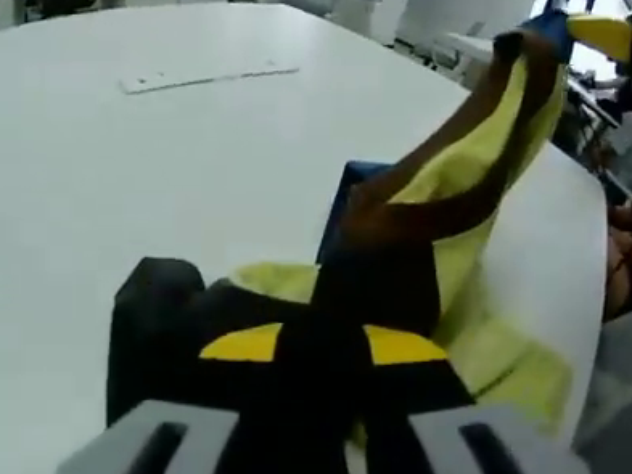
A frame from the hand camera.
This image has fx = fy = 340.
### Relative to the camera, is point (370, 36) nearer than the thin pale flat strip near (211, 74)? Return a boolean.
False

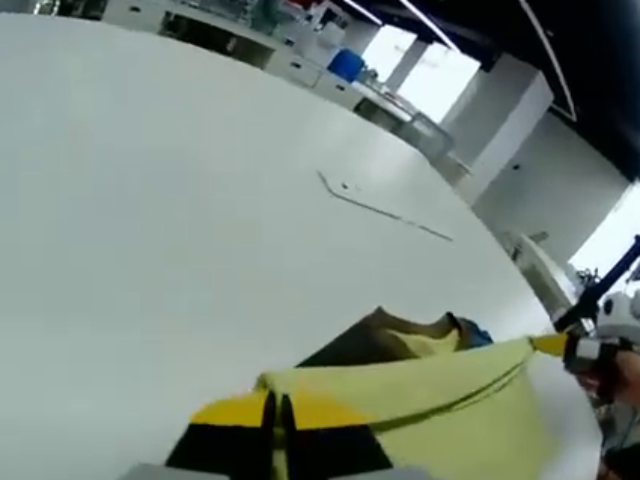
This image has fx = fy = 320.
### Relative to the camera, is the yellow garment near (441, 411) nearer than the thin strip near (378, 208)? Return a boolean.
True

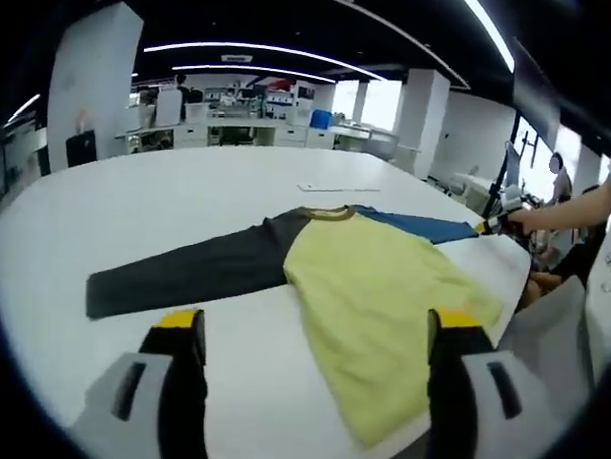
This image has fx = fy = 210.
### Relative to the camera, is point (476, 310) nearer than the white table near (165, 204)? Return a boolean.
True

